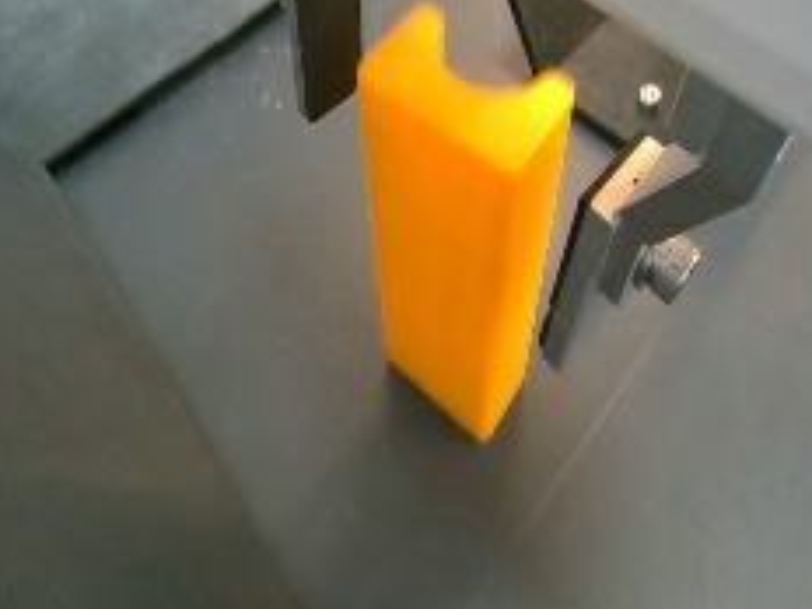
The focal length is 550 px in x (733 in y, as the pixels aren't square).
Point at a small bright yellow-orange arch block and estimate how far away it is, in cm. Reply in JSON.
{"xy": [463, 180], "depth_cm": 13.1}
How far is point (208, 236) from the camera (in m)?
0.254
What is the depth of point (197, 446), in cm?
19.4
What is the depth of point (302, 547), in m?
0.187
